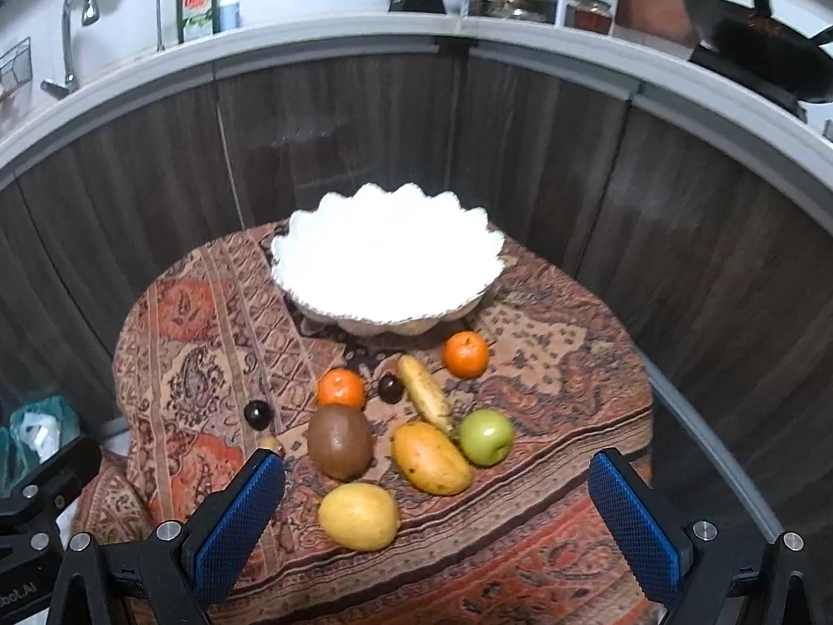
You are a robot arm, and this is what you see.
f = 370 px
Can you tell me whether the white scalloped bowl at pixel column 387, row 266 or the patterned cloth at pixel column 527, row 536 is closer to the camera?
the patterned cloth
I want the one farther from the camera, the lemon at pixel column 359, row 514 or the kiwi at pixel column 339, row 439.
the kiwi
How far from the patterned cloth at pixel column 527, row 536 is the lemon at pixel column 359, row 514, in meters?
0.141 m
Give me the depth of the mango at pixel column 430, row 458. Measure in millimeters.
292 mm
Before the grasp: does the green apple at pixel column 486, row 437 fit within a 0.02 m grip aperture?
no
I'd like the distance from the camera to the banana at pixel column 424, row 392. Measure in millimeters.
345 mm
